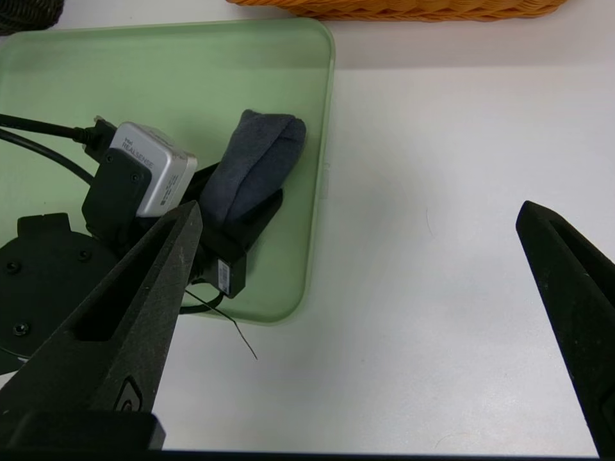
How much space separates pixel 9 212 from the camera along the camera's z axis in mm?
444

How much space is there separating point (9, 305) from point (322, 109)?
264 millimetres

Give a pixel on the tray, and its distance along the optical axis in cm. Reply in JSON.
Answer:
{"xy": [100, 70], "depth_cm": 43.6}

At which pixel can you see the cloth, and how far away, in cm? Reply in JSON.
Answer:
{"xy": [258, 163], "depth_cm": 32.1}

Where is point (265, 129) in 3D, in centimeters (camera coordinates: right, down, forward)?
(-3.2, -7.9, 32.7)

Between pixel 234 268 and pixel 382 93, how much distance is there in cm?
19.5

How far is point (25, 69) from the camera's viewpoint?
46.5cm

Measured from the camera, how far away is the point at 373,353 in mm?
325

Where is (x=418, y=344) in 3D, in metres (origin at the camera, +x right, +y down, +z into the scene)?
(0.085, 0.088, 0.317)

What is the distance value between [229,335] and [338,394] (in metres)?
0.105

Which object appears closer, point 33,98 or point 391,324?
point 391,324

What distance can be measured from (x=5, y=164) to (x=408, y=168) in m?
0.424

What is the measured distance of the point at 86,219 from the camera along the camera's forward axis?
242 mm

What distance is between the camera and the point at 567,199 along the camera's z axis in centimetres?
30.2

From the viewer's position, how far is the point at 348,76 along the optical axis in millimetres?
363

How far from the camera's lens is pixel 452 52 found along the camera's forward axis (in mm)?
341

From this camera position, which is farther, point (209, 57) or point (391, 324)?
point (209, 57)

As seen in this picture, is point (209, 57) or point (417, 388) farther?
point (209, 57)

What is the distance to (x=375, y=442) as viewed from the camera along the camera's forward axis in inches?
12.40
